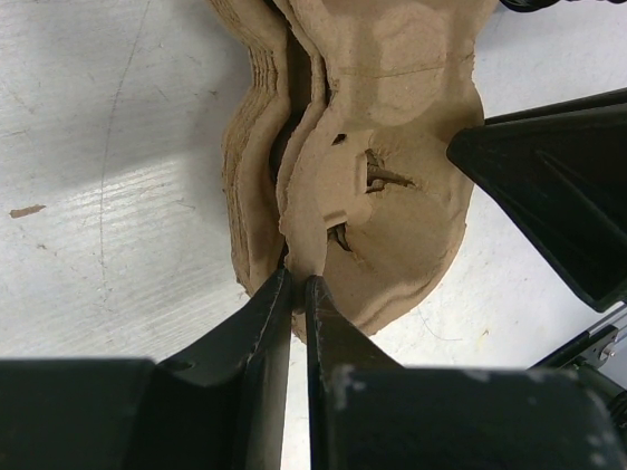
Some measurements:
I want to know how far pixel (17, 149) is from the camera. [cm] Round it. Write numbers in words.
Sixteen centimetres
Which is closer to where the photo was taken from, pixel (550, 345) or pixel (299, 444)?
Pixel (299, 444)
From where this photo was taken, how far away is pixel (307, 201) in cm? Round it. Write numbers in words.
Fourteen centimetres
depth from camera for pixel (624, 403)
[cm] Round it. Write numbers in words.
Forty-eight centimetres
